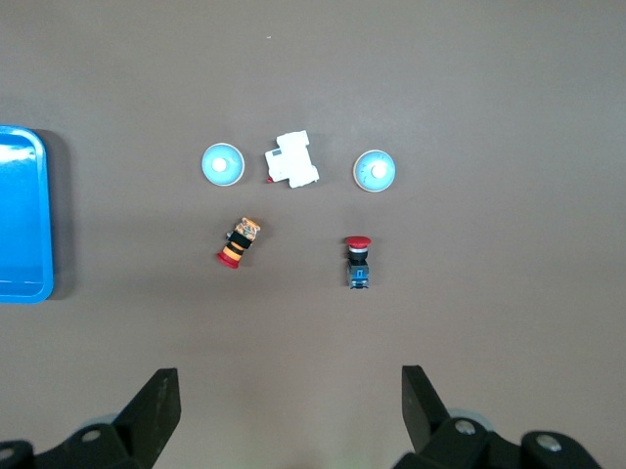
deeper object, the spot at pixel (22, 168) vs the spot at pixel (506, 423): The spot at pixel (506, 423).
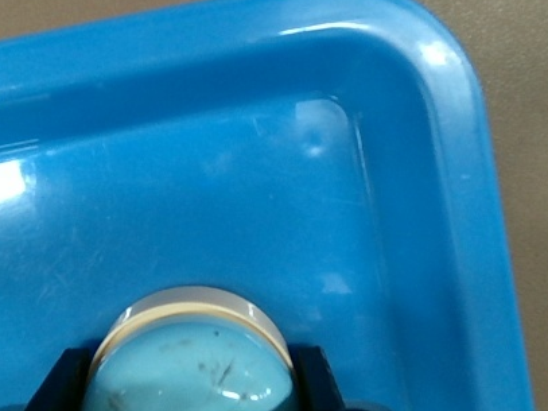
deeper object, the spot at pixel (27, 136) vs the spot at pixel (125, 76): The spot at pixel (27, 136).
